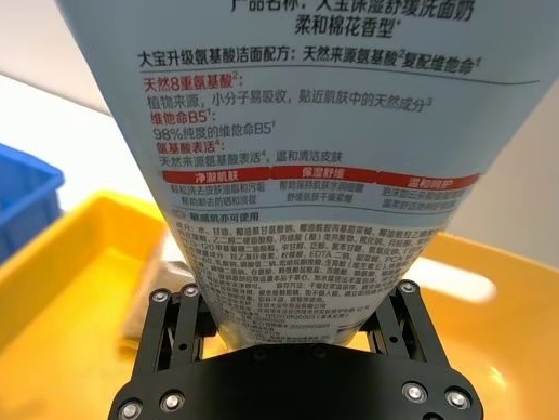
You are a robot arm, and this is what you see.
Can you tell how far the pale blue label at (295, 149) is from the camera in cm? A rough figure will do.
7 cm
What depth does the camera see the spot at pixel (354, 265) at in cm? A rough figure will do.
10 cm
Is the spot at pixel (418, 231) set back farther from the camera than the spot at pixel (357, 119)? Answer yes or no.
yes
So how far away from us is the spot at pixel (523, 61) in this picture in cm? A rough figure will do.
6 cm
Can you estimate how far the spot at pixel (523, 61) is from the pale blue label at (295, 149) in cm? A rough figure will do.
4 cm
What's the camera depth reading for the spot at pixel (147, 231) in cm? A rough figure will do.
39 cm
